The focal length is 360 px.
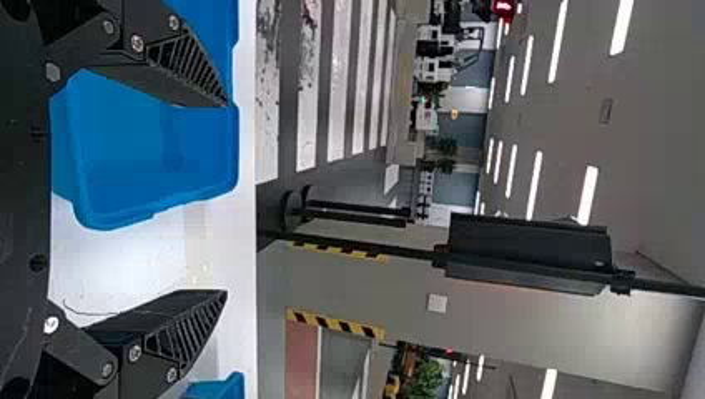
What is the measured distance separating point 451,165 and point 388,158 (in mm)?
6483

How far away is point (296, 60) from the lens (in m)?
2.58

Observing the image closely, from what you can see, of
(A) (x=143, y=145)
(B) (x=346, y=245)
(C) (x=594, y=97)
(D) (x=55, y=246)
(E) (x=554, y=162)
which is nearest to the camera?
(D) (x=55, y=246)

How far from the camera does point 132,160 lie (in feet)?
1.39

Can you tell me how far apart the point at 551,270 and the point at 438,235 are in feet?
4.44

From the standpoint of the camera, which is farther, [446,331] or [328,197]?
[328,197]

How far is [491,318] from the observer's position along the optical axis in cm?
247.3

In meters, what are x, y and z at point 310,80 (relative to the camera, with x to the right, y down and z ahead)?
(-0.341, -0.939, 2.869)

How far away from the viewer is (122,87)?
1.311 ft

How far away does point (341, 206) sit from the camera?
2.96 meters

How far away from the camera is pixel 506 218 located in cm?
173.9

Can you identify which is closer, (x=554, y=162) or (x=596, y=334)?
(x=596, y=334)

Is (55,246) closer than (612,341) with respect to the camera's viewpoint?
Yes

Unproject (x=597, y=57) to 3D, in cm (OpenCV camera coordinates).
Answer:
(284.8, -164.2, 414.6)

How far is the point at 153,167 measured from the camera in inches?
18.06

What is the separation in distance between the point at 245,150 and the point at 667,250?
3.11 metres

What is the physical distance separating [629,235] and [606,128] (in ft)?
4.24

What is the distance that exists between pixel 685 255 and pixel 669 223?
0.955 ft

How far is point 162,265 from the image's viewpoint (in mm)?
495

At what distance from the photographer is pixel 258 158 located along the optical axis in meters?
2.22

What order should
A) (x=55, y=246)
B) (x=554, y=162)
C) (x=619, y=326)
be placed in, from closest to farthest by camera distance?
(x=55, y=246) → (x=619, y=326) → (x=554, y=162)

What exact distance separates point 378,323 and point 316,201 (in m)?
1.10

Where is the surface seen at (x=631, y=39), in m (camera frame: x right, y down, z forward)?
(2.685, -1.540, 3.441)
